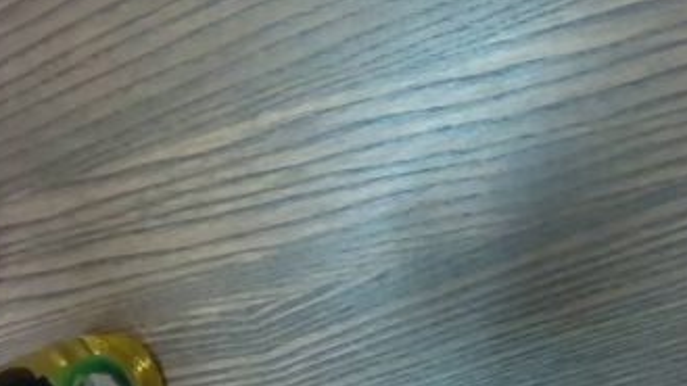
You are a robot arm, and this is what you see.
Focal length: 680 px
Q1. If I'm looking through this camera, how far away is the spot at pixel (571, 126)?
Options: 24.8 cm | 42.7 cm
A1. 24.8 cm

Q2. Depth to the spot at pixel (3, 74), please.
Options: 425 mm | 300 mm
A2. 300 mm

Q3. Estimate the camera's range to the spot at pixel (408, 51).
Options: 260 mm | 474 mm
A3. 260 mm

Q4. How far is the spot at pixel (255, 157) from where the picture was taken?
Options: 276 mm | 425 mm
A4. 276 mm

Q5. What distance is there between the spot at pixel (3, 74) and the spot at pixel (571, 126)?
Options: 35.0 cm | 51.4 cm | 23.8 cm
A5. 23.8 cm

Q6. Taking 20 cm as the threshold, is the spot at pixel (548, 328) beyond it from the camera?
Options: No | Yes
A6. Yes

